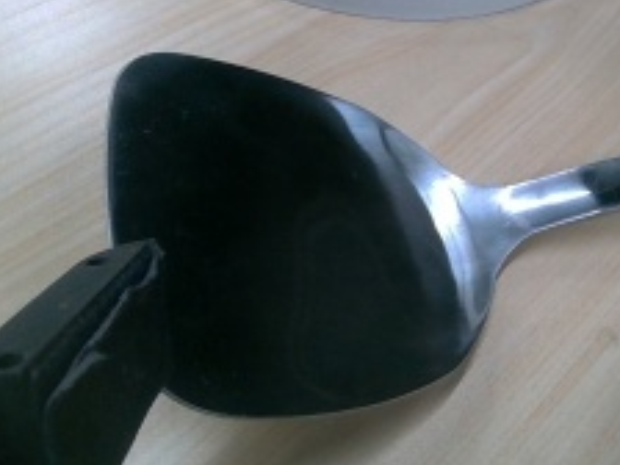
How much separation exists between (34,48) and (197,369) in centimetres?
14.7

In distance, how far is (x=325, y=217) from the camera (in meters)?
0.141

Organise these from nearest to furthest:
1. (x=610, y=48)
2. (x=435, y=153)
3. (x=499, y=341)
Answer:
(x=499, y=341) → (x=435, y=153) → (x=610, y=48)

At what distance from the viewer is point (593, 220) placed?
175 mm

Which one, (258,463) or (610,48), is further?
(610,48)

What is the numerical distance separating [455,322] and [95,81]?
13.7cm

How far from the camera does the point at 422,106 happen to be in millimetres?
197

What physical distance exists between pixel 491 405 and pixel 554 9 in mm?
160

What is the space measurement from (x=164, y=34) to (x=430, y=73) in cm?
9.3

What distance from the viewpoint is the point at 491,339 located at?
6.08 inches

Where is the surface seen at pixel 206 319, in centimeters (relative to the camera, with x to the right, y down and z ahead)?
(-1.9, 1.6, 11.4)

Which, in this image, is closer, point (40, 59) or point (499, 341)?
point (499, 341)

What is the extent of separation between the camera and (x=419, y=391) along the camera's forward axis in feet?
0.483

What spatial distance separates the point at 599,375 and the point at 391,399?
0.180 feet

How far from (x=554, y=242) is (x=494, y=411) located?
0.055 m

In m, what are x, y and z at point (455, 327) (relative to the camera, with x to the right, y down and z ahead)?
(0.036, 0.024, 0.146)

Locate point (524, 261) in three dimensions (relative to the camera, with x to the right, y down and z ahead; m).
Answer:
(0.061, 0.008, 0.167)

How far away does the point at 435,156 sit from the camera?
186 millimetres

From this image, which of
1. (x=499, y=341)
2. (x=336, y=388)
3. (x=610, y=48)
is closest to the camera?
(x=336, y=388)

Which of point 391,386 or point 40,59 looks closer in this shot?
point 391,386

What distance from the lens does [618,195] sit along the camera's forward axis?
0.170 metres

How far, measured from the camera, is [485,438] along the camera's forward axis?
14.1 cm

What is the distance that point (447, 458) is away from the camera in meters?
0.139
